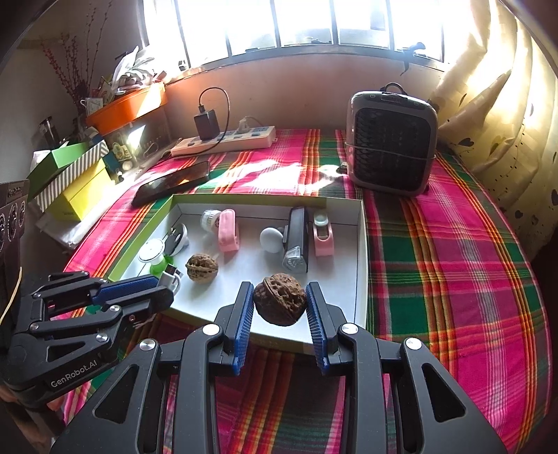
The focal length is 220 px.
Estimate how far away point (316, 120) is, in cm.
49.4
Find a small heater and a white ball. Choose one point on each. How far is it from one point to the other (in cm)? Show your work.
Small heater: at (392, 130), depth ≈ 20.2 cm
White ball: at (270, 237), depth ≈ 20.7 cm
Offset across the image ≈ 18.7 cm
Depth offset = 20.7 - 20.2 = 0.5 cm
Distance = √(offset across the image² + depth offset²) = √(18.7² + 0.5²) = 18.7 cm
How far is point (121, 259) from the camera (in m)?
0.19
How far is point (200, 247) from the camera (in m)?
0.24
